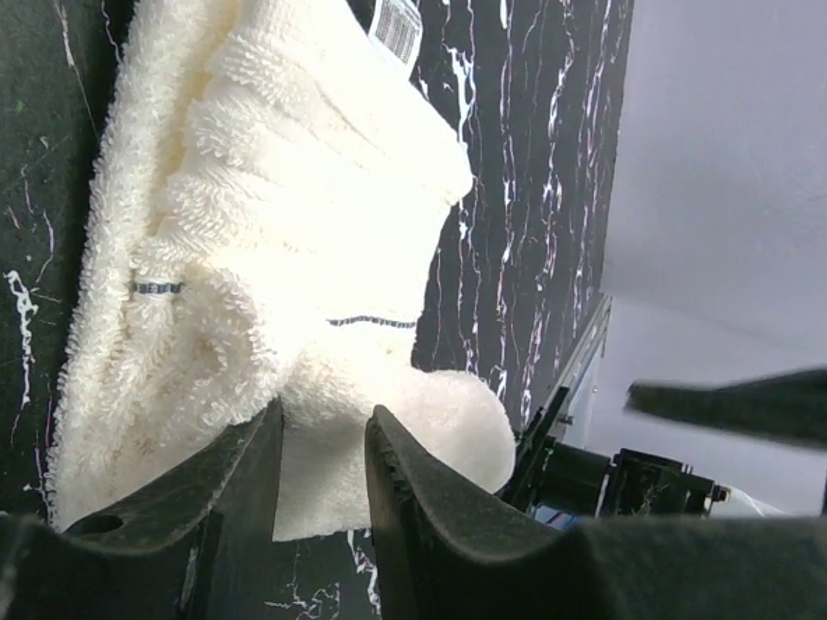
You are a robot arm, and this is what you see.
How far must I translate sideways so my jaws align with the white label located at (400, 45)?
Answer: 26 mm right.
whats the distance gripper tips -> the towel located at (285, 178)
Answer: 59 mm.
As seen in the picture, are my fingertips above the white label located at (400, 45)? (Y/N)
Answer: N.
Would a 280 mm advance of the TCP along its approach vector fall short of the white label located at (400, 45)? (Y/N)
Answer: N.
